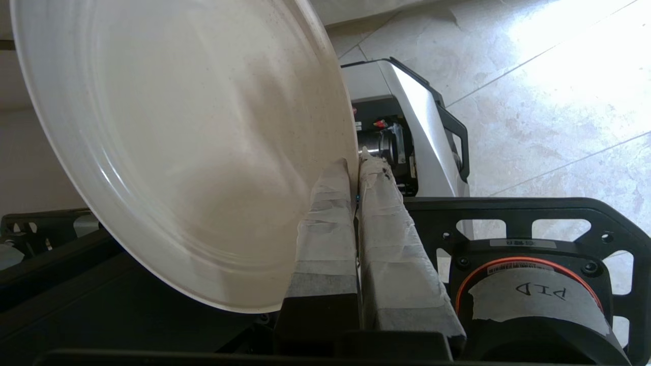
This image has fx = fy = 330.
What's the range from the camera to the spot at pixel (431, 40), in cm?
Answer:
around 98.3 centimeters
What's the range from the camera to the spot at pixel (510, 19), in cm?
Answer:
around 89.2 centimeters
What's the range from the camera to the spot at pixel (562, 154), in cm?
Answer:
around 95.8 centimeters
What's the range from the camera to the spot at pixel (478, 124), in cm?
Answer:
around 101.6 centimeters
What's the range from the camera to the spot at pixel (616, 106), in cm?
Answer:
around 87.2 centimeters
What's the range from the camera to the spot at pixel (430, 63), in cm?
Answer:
around 100.7 centimeters
